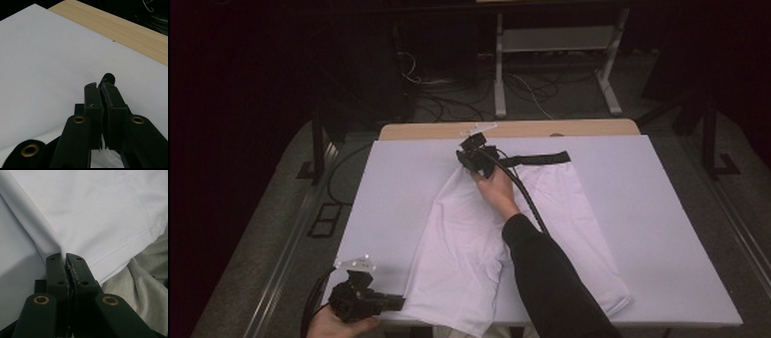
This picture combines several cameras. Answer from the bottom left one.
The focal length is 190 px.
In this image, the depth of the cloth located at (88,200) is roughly 14.7 cm.
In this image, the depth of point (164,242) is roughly 36.7 cm.
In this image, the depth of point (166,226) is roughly 37.1 cm.
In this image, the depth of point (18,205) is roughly 9.2 cm.
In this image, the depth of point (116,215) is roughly 15.9 cm.
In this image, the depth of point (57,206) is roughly 11.3 cm.
